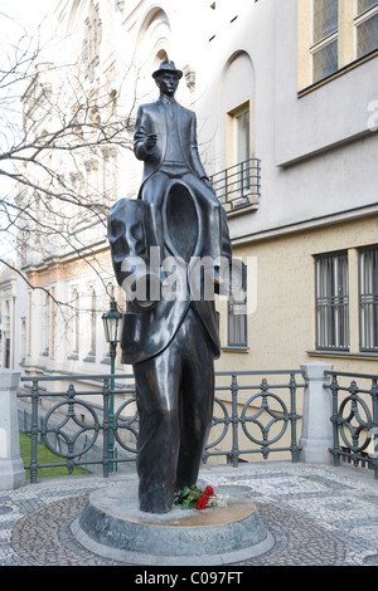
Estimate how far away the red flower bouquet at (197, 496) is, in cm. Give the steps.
Edge pixels: (174, 497), (216, 497)
Physical size ≈ 32.1 cm
Size in the image = 216 - 174 = 42 px
Focal length ≈ 650 px
Distance from the camera = focal length * physical size / size in the image = 650 * 32.1 / 42 = 496.8 cm
